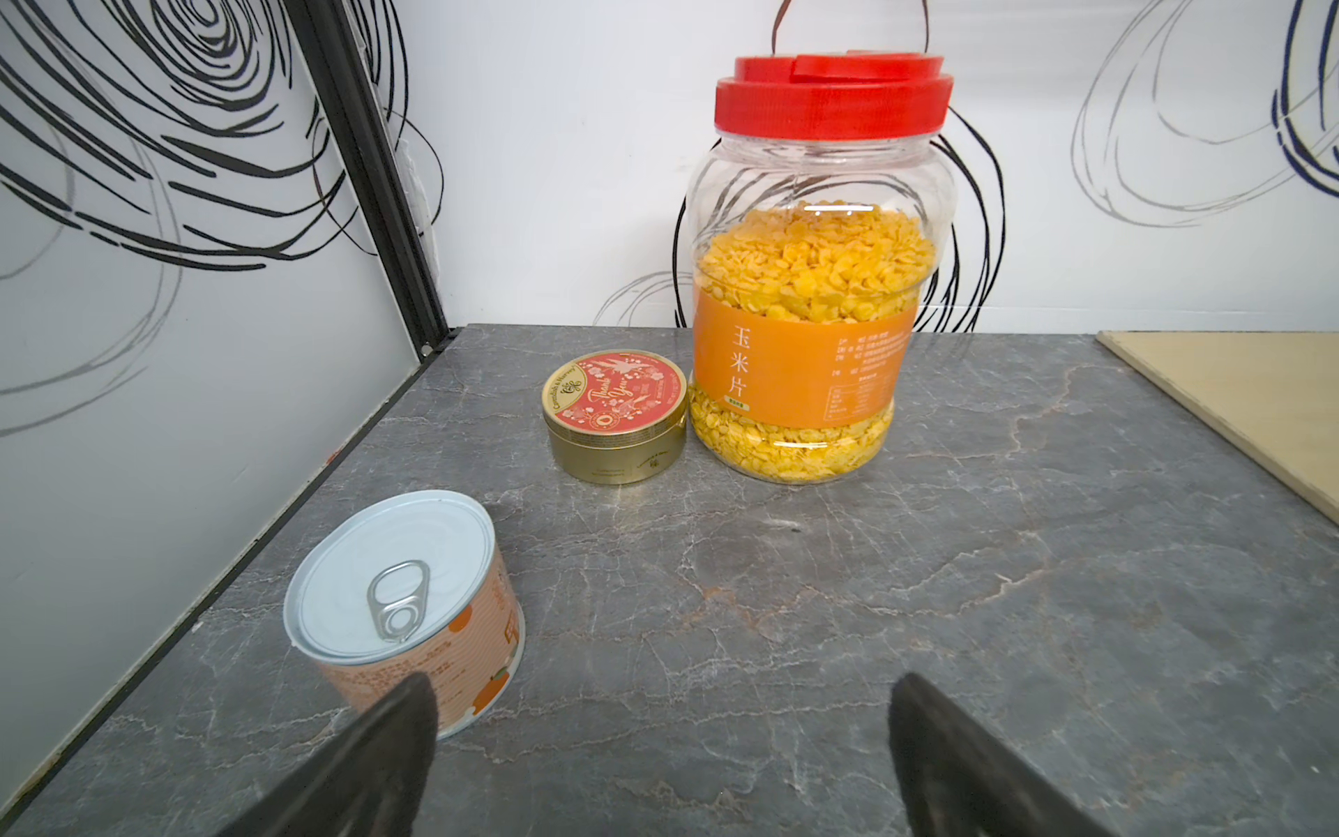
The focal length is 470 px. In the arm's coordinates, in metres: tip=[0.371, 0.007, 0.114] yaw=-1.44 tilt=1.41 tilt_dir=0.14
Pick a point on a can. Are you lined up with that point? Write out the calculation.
Can: pixel (402, 600)
Where the gripper would land if lowered straight down: below the picture
Offset right in the picture ~ -0.099 m
Offset up in the picture ~ 0.057 m
Picture right, in the arm's axes = (cos(yaw), sin(yaw)) = (cos(-1.44), sin(-1.44)) = (0.130, -0.991)
Picture up, in the arm's axes = (-sin(yaw), cos(yaw)) = (0.991, 0.130)
Move = offset right * picture right + offset up * picture up = -0.099 * (0.130, -0.991) + 0.057 * (0.991, 0.130) = (0.044, 0.106) m
Goal = tip + move = (0.371, 0.007) + (0.044, 0.106) = (0.415, 0.113) m
Length of the move = sqrt(0.044**2 + 0.106**2) = 0.115 m
Lined up (within 0.02 m)? 0.115 >= 0.02, so no
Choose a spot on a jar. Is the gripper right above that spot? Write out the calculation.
Jar: pixel (820, 196)
Where the gripper would land if lowered straight down: below the picture
Offset right in the picture ~ 0.072 m
Offset up in the picture ~ 0.179 m
Picture right, in the arm's axes = (cos(yaw), sin(yaw)) = (cos(-1.44), sin(-1.44)) = (0.130, -0.991)
Picture up, in the arm's axes = (-sin(yaw), cos(yaw)) = (0.991, 0.130)
Move = offset right * picture right + offset up * picture up = 0.072 * (0.130, -0.991) + 0.179 * (0.991, 0.130) = (0.187, -0.048) m
Goal = tip + move = (0.371, 0.007) + (0.187, -0.048) = (0.558, -0.041) m
Length of the move = sqrt(0.187**2 + (-0.048)**2) = 0.193 m
Lined up (within 0.02 m)? 0.193 >= 0.02, so no
